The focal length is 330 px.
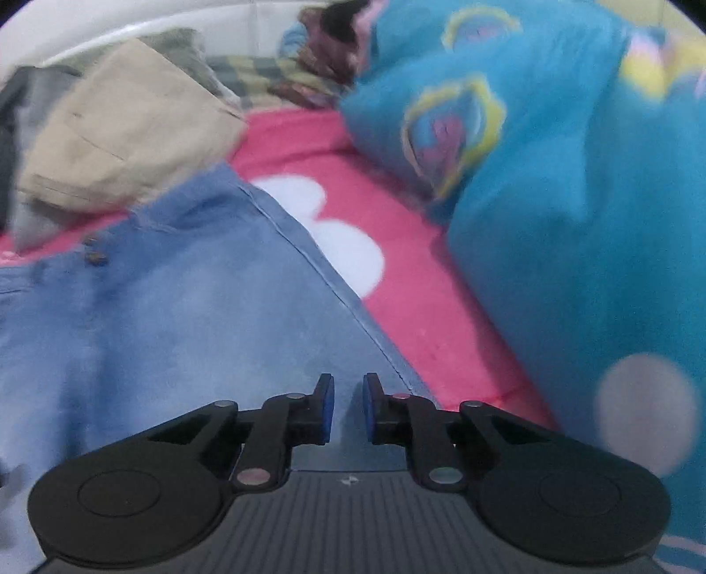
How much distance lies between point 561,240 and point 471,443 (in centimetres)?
11.5

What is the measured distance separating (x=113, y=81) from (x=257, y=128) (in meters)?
0.224

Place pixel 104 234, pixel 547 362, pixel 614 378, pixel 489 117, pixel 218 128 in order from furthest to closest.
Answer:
pixel 218 128, pixel 104 234, pixel 489 117, pixel 547 362, pixel 614 378

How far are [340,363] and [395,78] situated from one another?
25.7cm

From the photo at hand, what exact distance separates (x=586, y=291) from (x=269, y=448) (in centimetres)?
14.1

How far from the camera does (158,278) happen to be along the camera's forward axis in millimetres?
211

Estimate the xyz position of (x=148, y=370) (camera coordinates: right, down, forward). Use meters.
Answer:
(-0.121, 0.040, 0.162)

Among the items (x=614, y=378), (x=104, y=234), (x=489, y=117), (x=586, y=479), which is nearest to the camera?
(x=586, y=479)

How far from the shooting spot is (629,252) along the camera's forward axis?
0.100 m

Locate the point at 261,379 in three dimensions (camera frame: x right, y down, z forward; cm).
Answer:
(-5.3, 4.4, 17.7)

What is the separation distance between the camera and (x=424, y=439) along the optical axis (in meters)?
0.070

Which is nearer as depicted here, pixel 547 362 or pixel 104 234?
pixel 547 362

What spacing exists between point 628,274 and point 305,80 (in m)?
0.674

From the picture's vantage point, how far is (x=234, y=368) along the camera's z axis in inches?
7.03

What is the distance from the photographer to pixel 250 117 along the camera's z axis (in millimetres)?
443

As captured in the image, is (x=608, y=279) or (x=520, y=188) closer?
(x=608, y=279)

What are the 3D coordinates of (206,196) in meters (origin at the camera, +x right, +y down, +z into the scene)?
(-0.137, -0.097, 0.270)

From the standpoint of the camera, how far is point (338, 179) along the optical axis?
13.19 inches

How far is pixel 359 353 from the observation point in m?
0.196

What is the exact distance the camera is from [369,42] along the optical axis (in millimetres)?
388

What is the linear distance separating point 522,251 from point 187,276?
22.1 cm

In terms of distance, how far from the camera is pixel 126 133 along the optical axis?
0.263 m

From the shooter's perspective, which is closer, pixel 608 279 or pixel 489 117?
pixel 608 279
